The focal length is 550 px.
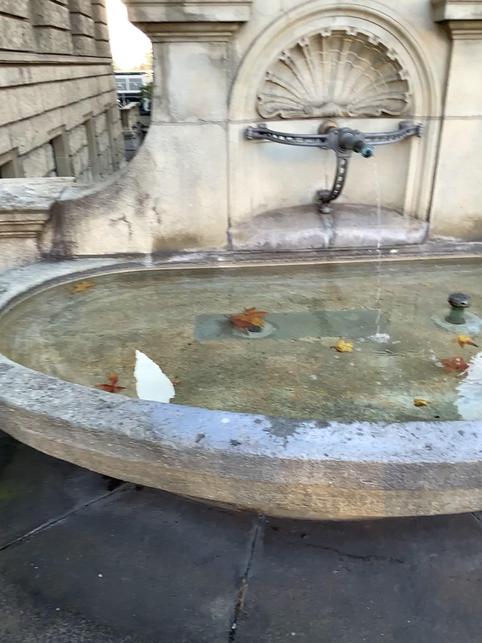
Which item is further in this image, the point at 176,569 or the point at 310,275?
the point at 310,275

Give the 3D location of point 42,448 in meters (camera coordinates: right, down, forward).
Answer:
(-0.56, 0.36, 1.55)

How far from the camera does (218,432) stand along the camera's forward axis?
1.30 meters

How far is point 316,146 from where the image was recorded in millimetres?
2321

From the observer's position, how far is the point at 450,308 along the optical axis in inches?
105

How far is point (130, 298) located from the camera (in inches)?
97.5

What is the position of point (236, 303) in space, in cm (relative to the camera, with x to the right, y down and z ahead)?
(-2, -9, 259)

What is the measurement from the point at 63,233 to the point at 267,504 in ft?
5.05

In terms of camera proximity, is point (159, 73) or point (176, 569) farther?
point (159, 73)

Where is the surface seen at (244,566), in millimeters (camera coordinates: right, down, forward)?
(10, 838, 1878)

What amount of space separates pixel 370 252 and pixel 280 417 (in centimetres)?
89

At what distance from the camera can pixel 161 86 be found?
2.19 metres

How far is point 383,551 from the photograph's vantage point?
193cm

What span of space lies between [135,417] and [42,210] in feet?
4.33

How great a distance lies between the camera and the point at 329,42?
224 cm

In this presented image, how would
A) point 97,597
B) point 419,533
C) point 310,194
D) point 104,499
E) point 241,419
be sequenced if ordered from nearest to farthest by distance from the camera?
point 241,419
point 97,597
point 419,533
point 104,499
point 310,194

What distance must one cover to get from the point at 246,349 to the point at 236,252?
1.82ft

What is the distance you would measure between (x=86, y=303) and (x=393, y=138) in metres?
1.48

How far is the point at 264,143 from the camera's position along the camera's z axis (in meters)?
2.38

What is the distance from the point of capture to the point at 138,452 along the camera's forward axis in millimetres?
1335

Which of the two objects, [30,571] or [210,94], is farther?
[210,94]

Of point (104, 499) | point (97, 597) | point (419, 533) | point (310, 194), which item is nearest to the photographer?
point (97, 597)

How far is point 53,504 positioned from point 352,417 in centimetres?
126
